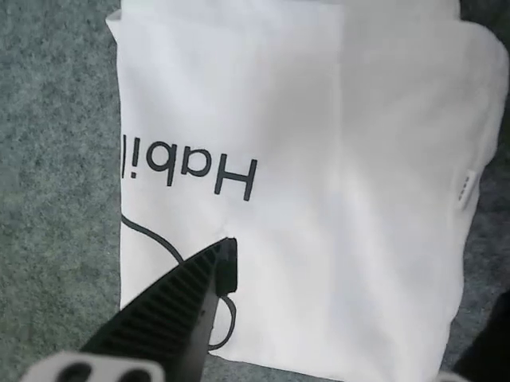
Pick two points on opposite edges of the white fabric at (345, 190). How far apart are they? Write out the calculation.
Actual size ≈ 17.2 cm
Endpoints: (122, 190), (477, 190)
Size in the image = 477 − 122 = 355 px
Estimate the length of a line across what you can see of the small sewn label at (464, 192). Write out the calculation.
Actual size ≈ 1.7 cm
Endpoints: (459, 208), (473, 171)
Size in the image = √((473 − 459)² + (208 − 171)²) = 40 px
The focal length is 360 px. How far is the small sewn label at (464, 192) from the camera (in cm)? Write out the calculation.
Depth = focal length × actual size ÷ size in the image = 360 × 1.7 ÷ 40 = 15.3 cm
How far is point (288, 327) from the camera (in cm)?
18.4
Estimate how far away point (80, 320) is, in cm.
21.7
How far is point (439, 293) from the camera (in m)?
0.162
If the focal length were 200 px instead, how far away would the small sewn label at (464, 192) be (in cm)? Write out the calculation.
Depth = focal length × actual size ÷ size in the image = 200 × 1.7 ÷ 40 = 8.5 cm
